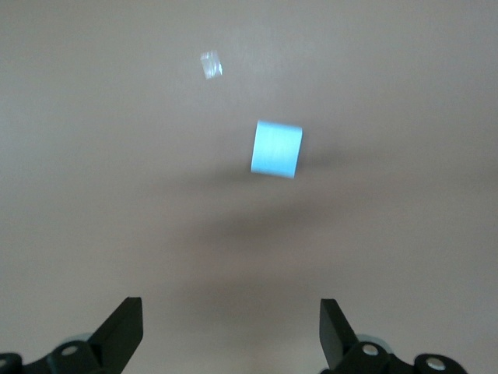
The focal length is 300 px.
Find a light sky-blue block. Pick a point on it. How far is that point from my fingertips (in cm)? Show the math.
Where the fingertips would meet: pixel (232, 304), depth ≈ 16.4 cm
Light sky-blue block: pixel (277, 142), depth ≈ 41.5 cm
Forward = object depth − fingertip depth = 41.5 − 16.4 = 25.1 cm
Right of the fingertips ≈ 4.6 cm
Down from the fingertips ≈ -12.8 cm
Straight-line distance = √(forward² + right² + down²) = √(25.1² + 4.6² + (-12.8)²) = 28.5 cm
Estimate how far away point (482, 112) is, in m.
0.43
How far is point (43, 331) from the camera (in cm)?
54.8
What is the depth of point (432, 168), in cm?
45.2
